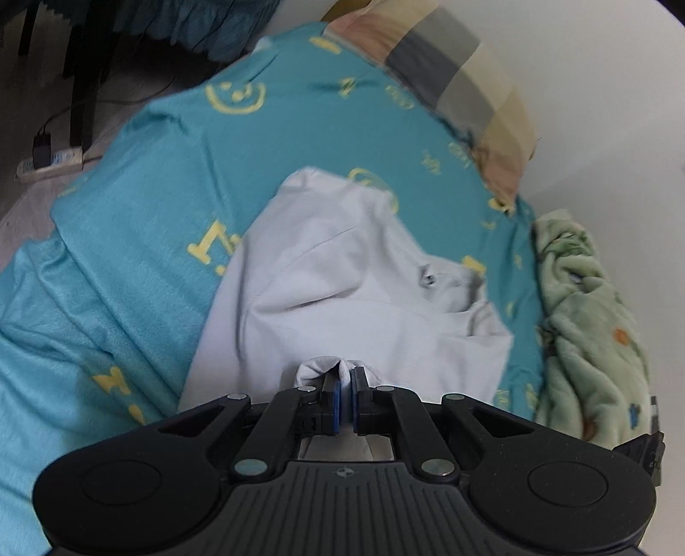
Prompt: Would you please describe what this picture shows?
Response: A black gripper is holding a white garment above a bed with a blue sheet printed in yellow, with a checked pillow and a pale green blanket nearby.

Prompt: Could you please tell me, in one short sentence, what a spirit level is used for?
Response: A spirit level is used to check whether a surface is perfectly horizontal or vertical.

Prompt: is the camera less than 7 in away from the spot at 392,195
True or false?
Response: False.

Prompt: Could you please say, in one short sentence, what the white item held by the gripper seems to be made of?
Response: It seems to be made of fabric.

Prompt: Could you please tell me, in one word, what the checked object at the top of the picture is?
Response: Pillow

